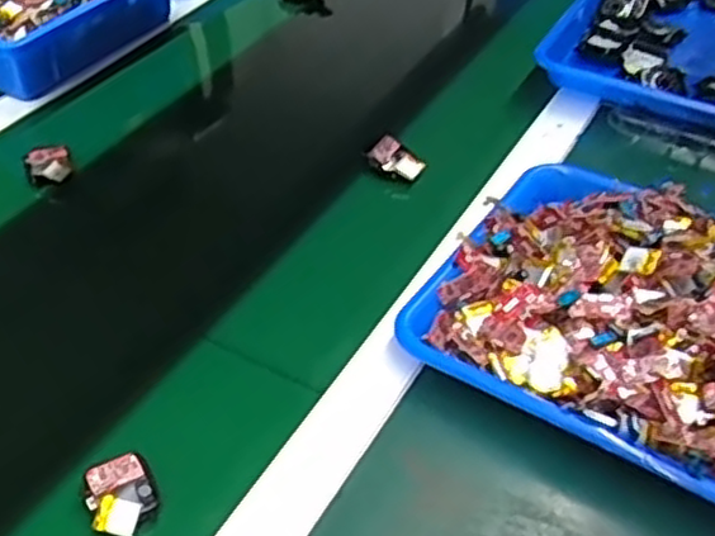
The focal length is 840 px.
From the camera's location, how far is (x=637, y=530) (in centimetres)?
46.7

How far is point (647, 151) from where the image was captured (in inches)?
30.17

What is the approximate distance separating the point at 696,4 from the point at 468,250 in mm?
517

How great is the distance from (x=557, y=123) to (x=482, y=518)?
1.389 ft

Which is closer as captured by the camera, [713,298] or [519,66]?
[713,298]

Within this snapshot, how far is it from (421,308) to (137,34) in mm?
480

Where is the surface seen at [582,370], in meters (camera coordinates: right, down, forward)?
(0.128, 0.060, 0.499)

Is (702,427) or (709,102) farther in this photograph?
(709,102)

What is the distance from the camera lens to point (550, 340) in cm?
51.5

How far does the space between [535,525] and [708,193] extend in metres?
0.391

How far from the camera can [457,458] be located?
49.7 cm

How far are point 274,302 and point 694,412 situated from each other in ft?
0.958

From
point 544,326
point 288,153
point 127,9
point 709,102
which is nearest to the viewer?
point 544,326

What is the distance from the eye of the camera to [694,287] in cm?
55.1

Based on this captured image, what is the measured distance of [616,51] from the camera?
82.4 cm

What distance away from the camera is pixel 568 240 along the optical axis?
572mm

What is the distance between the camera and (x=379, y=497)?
462 millimetres

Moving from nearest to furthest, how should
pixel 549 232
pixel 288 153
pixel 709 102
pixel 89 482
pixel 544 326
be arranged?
1. pixel 89 482
2. pixel 544 326
3. pixel 549 232
4. pixel 709 102
5. pixel 288 153

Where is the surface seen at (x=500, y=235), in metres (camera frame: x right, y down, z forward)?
(0.094, -0.021, 0.579)

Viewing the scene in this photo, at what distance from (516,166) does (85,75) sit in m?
0.420

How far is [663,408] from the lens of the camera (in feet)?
1.543

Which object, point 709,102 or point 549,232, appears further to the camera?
point 709,102

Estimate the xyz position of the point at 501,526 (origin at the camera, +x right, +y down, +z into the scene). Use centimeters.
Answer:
(7.7, 14.0, 45.6)
